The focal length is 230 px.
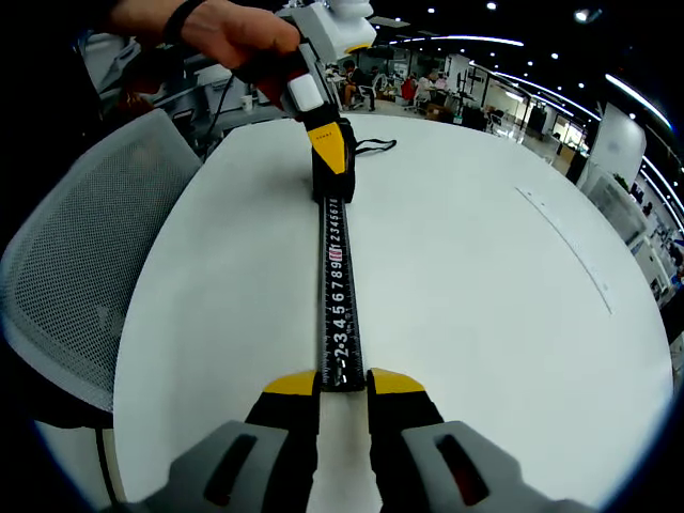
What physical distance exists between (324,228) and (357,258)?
39 millimetres

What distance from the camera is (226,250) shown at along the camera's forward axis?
19.1cm

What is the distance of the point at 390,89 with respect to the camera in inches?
152.08

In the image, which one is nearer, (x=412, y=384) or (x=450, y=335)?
(x=412, y=384)

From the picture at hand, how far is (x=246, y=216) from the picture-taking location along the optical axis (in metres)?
0.225

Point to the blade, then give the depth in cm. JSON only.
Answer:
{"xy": [340, 290], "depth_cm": 15.3}

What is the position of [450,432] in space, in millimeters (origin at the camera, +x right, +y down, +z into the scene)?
(33, 53, 51)

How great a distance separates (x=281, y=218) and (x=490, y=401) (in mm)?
244

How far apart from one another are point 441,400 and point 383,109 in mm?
4711

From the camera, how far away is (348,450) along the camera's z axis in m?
0.096

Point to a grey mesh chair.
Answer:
[75, 290]

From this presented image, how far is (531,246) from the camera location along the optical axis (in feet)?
0.706

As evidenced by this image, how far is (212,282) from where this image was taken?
0.167 m

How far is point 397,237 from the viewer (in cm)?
20.9

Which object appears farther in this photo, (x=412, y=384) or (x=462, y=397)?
(x=462, y=397)

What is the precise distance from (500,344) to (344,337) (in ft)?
0.401

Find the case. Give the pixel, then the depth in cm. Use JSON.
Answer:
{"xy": [333, 187], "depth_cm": 22.7}

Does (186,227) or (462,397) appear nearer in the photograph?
(462,397)

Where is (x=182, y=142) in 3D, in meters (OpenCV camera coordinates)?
(-0.306, -0.229, 0.293)

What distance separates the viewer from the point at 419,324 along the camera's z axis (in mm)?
151
